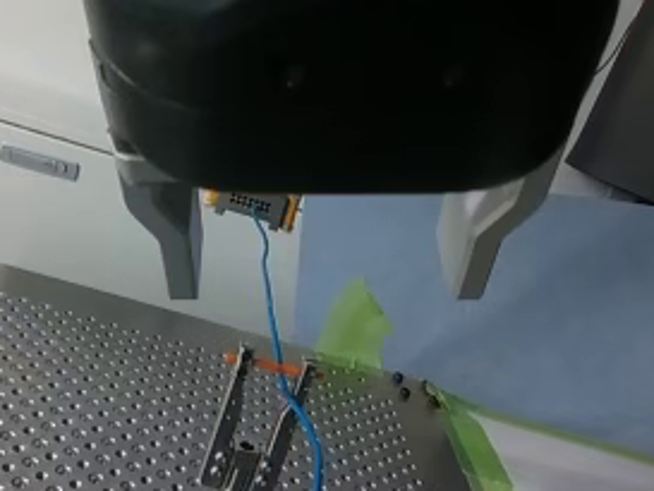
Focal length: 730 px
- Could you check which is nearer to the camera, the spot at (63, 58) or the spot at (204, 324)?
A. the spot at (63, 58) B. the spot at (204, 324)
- B. the spot at (204, 324)
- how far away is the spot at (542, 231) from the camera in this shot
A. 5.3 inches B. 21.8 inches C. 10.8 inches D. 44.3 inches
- D. 44.3 inches
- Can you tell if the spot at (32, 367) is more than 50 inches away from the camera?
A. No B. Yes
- A. No
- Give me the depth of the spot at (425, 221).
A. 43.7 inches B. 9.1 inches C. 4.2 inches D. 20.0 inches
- A. 43.7 inches
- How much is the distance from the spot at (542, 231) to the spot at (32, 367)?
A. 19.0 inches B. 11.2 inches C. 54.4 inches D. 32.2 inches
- D. 32.2 inches
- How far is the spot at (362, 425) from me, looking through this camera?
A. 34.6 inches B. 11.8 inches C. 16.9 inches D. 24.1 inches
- D. 24.1 inches
